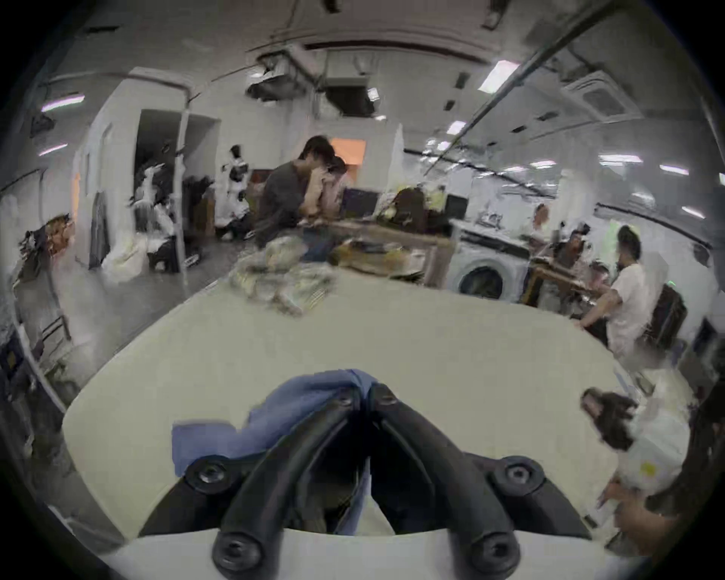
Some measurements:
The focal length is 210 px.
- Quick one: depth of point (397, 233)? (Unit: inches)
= 50.9
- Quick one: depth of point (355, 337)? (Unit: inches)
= 23.5
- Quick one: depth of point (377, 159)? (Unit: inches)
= 204.9
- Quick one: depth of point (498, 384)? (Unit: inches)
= 18.2
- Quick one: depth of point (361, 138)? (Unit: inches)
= 195.0
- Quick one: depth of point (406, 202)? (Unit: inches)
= 48.7
